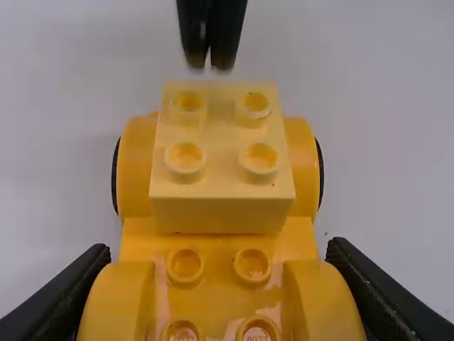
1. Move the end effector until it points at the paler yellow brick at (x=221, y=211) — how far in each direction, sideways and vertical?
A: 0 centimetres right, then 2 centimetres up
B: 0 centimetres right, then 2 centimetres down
A
